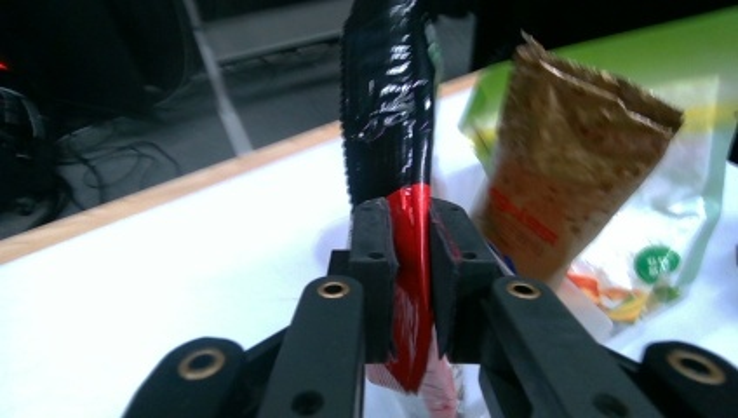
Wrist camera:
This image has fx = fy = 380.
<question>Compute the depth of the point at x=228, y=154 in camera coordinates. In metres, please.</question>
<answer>1.50 m</answer>
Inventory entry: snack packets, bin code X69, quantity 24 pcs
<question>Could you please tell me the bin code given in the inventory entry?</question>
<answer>The bin code is X69.</answer>
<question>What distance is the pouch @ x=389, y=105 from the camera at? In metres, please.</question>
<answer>0.13 m</answer>
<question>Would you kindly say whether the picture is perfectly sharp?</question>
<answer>No, the picture is rather soft and blurry in places.</answer>
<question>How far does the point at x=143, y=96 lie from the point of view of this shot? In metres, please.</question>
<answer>1.39 m</answer>
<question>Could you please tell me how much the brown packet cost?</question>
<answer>I'm afraid I can't tell its price from the photo.</answer>
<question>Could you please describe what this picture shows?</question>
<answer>A dark gripper holds a shiny black and red packet over a white table, with a brown packet and a partly clear green bag beside it.</answer>
